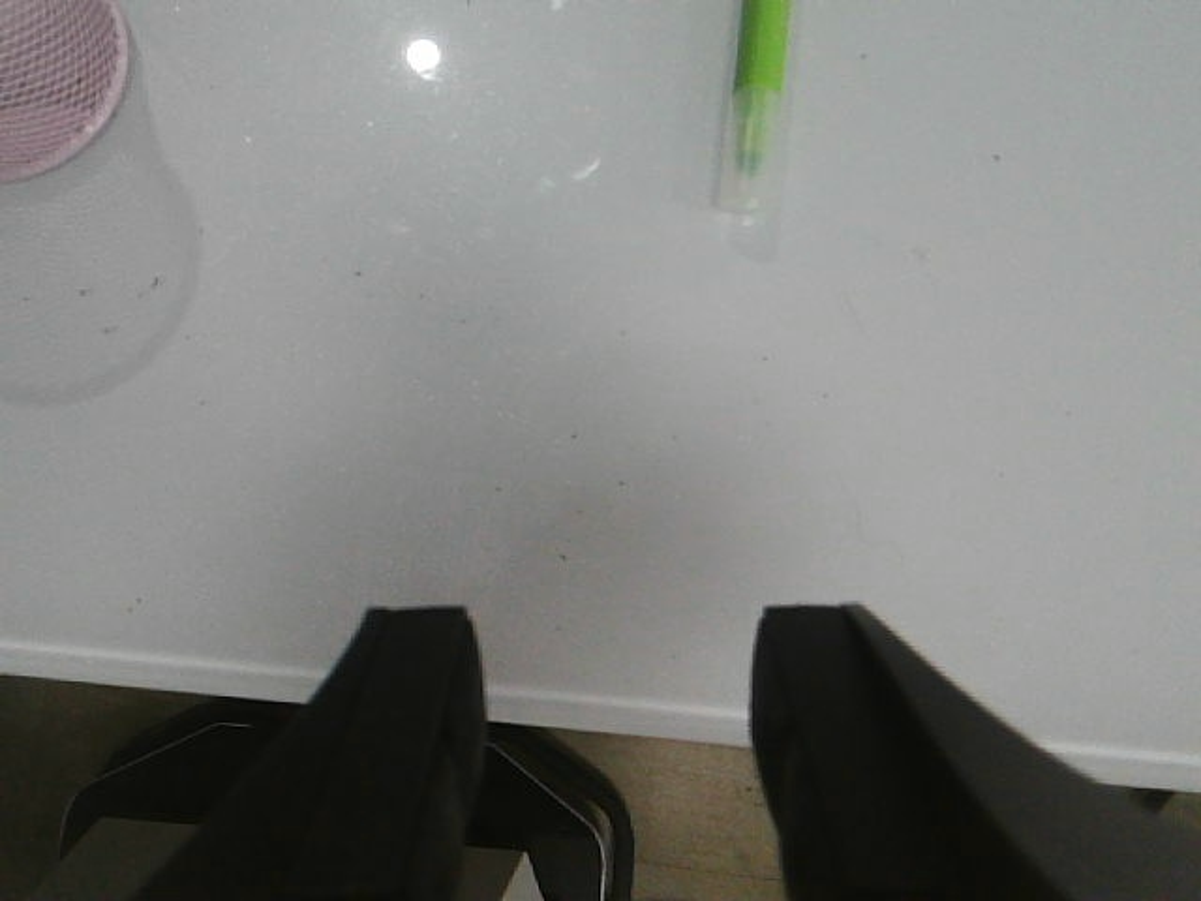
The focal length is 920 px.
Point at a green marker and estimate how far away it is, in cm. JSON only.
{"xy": [757, 104], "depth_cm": 30.5}
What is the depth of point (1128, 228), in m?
0.294
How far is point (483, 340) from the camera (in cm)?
29.6
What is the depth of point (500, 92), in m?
0.310
